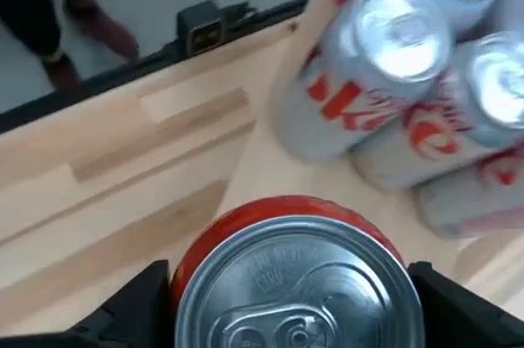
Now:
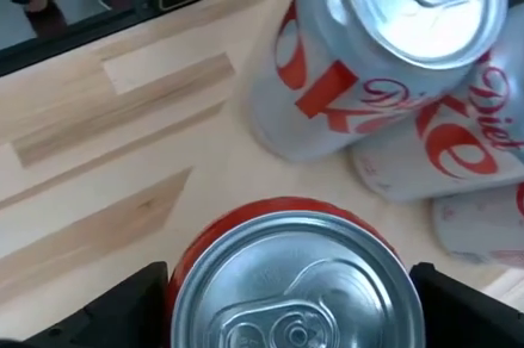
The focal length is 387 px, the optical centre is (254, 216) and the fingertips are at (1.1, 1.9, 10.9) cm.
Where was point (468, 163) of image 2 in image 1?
[440, 147]
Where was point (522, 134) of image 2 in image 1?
[472, 123]
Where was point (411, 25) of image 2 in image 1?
[394, 56]
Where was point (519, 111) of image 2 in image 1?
[467, 109]
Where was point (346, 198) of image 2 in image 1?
[353, 190]
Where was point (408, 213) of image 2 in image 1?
[401, 199]
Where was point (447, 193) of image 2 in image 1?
[428, 176]
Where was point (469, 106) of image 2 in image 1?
[435, 107]
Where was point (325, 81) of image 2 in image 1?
[341, 93]
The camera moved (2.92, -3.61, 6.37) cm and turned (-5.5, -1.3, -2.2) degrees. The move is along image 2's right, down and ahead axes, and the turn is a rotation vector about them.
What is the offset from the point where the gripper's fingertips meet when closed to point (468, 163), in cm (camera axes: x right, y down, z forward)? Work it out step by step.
In image 1: (440, 147)
Lens distortion: small
With the camera's turn undone = (440, 147) rotated by (5.5, 1.3, 2.2) degrees = (458, 115)
Disparity in y = 115 − 163 = -48 px
Pixels from centre = 115 − 216 = -101 px
Depth = (focal length × move down − pixels from centre × move ahead) ÷ disparity = (387 × (-3.61) − (-101) × 6.37) ÷ (-48) = (-1397.07 − (-643.37)) ÷ (-48) = -753.7 ÷ (-48) = 15.7 cm
Right of the camera = (x − centre x) × depth ÷ focal length = (468 − 254) × 15.7 ÷ 387 = 8.7 cm
Down from the camera = (y − centre y) × depth ÷ focal length = (163 − 216) × 15.7 ÷ 387 = -2.2 cm
From the fingertips = (right, down, depth) − fingertips = (8.7, -2.2, 15.7) − (1.1, 1.9, 10.9) = (7.6, -4.1, 4.8) cm
Between the fingers? no
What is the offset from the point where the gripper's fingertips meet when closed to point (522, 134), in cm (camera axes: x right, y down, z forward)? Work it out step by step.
In image 1: (472, 123)
Lens distortion: small
With the camera's turn undone = (472, 123) rotated by (5.5, 1.3, 2.2) degrees = (494, 90)
Disparity in y = 90 − 134 = -44 px
Pixels from centre = 90 − 216 = -126 px
Depth = (focal length × move down − pixels from centre × move ahead) ÷ disparity = (387 × (-3.61) − (-126) × 6.37) ÷ (-44) = (-1397.07 − (-802.62)) ÷ (-44) = -594.45 ÷ (-44) = 13.5 cm
Right of the camera = (x − centre x) × depth ÷ focal length = (522 − 254) × 13.5 ÷ 387 = 9.3 cm
Down from the camera = (y − centre y) × depth ÷ focal length = (134 − 216) × 13.5 ÷ 387 = -2.9 cm
From the fingertips = (right, down, depth) − fingertips = (9.3, -2.9, 13.5) − (1.1, 1.9, 10.9) = (8.2, -4.8, 2.6) cm
Between the fingers? no
